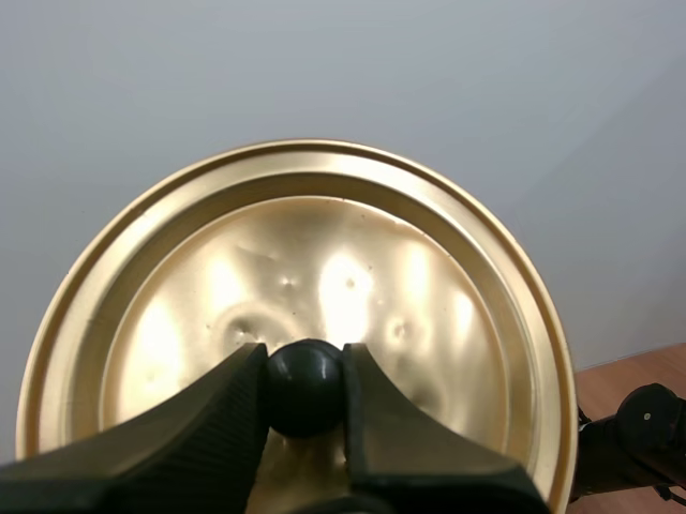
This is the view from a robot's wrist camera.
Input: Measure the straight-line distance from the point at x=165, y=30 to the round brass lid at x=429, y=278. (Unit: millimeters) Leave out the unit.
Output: 280
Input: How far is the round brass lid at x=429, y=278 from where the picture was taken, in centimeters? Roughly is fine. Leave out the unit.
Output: 15
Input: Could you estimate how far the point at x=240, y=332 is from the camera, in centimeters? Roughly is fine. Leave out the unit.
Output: 15
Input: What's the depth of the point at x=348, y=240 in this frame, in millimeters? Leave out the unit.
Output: 155
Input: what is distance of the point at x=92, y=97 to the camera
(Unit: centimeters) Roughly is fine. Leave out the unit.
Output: 31
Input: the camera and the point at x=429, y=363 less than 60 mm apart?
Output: No.
